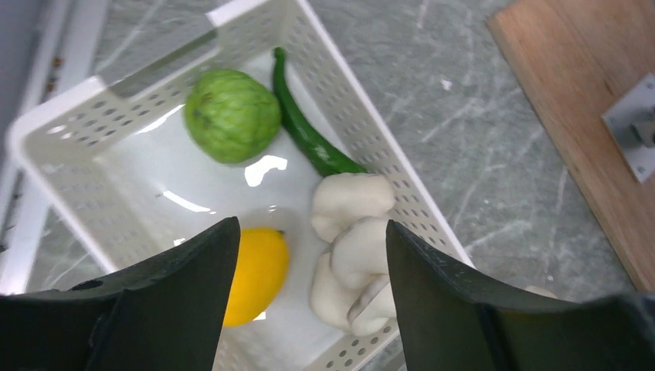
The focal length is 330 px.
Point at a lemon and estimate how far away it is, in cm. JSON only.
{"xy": [259, 275], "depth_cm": 25.3}
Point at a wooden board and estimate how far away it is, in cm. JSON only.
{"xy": [587, 116], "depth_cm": 39.1}
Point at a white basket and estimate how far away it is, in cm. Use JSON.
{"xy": [370, 131], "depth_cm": 26.7}
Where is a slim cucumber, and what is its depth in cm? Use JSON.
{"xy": [309, 143], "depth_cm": 29.4}
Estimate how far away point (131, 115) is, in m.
0.26
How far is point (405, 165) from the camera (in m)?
0.26
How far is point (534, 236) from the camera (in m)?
0.39
